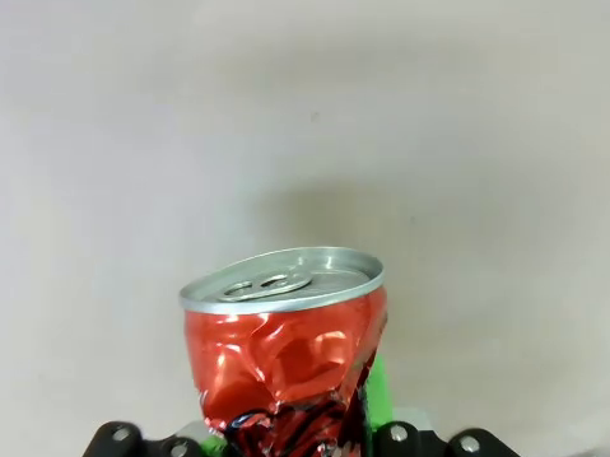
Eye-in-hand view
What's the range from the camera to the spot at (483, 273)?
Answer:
approximately 20.9 centimetres
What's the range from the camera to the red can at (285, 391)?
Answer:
approximately 11.2 centimetres
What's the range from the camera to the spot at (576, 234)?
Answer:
approximately 20.5 centimetres
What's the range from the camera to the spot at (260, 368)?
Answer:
approximately 11.4 centimetres
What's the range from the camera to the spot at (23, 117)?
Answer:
approximately 19.2 centimetres
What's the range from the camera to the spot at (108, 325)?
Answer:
approximately 21.3 centimetres
